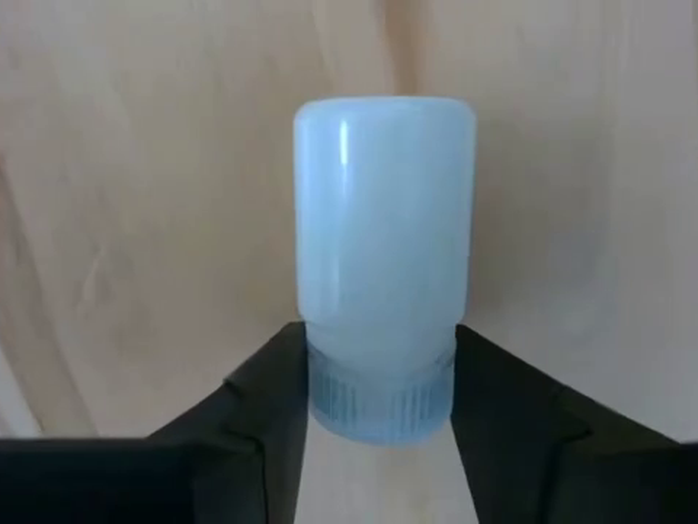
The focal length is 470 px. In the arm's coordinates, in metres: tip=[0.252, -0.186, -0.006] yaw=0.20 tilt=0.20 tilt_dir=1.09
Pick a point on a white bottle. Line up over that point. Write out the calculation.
White bottle: at (386, 219)
Spot straight below the gripper: (385, 348)
Offset right in the image ≈ -0.005 m
Offset up in the image ≈ 0.032 m
Image right, in the arm's axes = (cos(yaw), sin(yaw)) = (cos(0.20), sin(0.20)) = (0.980, 0.199)
Image up, in the arm's axes = (-sin(yaw), cos(yaw)) = (-0.199, 0.980)
Move = offset right · image right + offset up · image up = -0.005 · (0.980, 0.199) + 0.032 · (-0.199, 0.980) = (-0.011, 0.030) m
Target = tip + move = (0.252, -0.186) + (-0.011, 0.030) = (0.241, -0.156) m
Length of the move = √((-0.011)² + 0.030²) = 0.032 m
Lined up before the move (within 0.02 m)? 0.032 ≥ 0.02, so no
